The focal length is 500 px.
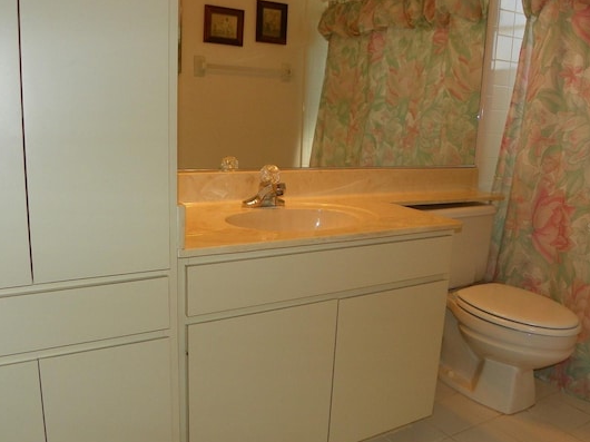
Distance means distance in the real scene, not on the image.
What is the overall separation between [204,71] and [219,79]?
58 millimetres

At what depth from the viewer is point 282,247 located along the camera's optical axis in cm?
124

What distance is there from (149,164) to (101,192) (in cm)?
11

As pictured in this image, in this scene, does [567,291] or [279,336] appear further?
[567,291]

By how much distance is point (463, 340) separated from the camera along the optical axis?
2.11 meters

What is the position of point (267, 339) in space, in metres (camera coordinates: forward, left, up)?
(1.29, 0.07, -0.31)

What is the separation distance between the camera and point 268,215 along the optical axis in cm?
162

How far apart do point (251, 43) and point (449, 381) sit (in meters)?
1.58

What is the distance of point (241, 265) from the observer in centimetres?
120

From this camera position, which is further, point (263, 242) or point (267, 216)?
point (267, 216)

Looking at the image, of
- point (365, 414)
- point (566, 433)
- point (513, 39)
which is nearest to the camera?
point (365, 414)

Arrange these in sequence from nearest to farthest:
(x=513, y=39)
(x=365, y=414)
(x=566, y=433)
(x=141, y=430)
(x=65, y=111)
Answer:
(x=65, y=111)
(x=141, y=430)
(x=365, y=414)
(x=566, y=433)
(x=513, y=39)

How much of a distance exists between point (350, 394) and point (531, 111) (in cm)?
141

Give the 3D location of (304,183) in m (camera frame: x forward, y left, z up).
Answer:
(1.86, -0.03, 0.14)

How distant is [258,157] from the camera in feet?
5.79

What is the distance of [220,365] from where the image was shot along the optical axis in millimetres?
1232

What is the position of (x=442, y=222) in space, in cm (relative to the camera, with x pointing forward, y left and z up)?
(156, -45, 0)

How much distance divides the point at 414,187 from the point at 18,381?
164cm

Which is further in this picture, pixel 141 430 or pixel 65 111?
pixel 141 430

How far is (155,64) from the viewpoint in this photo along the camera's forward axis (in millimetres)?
1004

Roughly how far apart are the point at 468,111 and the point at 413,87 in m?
0.31

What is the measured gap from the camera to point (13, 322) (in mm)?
966

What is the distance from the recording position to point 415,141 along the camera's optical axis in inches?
86.8
